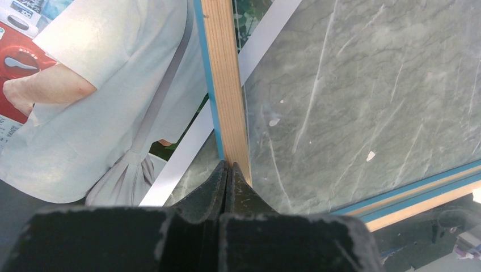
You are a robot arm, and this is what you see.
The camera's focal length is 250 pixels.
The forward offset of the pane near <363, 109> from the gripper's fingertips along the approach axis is 6.2 cm.
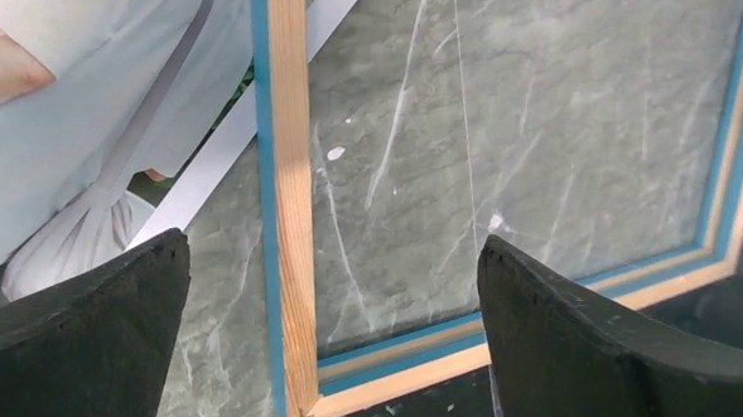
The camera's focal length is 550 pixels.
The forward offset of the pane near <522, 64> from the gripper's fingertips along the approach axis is 13.8 cm.
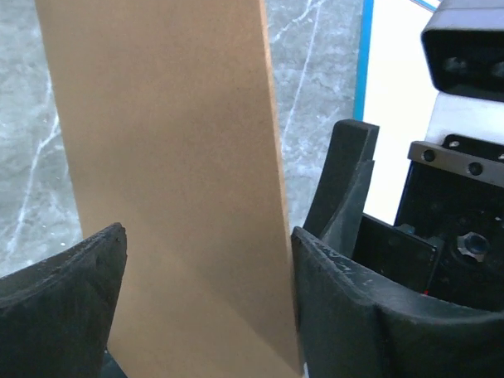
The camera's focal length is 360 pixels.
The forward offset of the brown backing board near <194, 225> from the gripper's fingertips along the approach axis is 1.2 cm.
